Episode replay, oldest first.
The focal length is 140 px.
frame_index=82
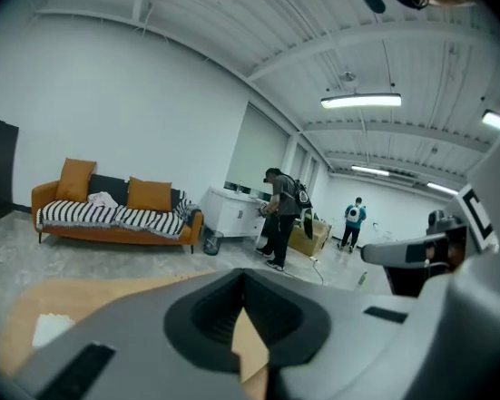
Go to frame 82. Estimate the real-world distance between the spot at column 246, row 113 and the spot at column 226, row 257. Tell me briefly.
Straight line: 2.51 meters.

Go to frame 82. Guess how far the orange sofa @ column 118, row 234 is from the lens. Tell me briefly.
About 0.88 meters.

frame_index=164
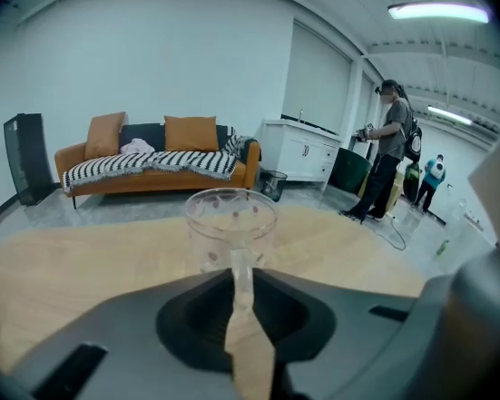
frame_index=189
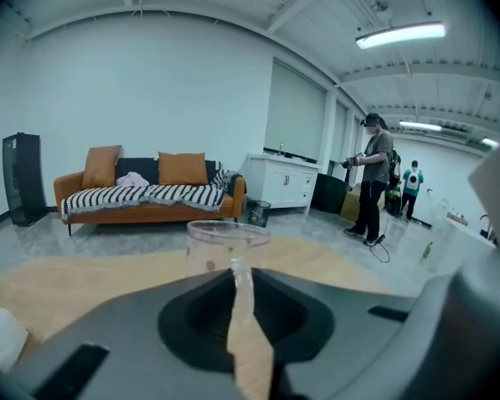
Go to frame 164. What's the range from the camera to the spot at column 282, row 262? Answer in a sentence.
It's about 0.19 meters away.

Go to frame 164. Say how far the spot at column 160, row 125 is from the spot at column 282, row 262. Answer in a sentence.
I'd say 1.60 meters.

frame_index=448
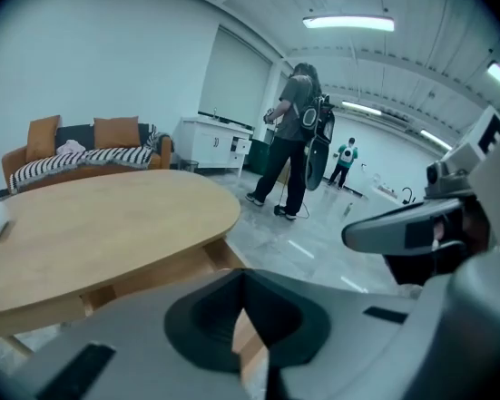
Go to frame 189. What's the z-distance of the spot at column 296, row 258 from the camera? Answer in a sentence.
It's 0.35 meters away.

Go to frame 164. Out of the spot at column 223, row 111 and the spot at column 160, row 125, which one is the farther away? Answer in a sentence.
The spot at column 223, row 111 is farther.

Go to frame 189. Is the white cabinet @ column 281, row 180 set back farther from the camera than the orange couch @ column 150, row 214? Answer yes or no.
Yes.

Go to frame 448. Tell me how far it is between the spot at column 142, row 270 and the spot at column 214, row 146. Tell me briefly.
1.87 meters

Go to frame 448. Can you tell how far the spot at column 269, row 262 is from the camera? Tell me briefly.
0.83 meters or so.

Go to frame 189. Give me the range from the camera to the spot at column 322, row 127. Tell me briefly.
2.65 meters.

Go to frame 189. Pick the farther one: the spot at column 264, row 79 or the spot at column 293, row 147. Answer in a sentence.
The spot at column 293, row 147 is the farther one.

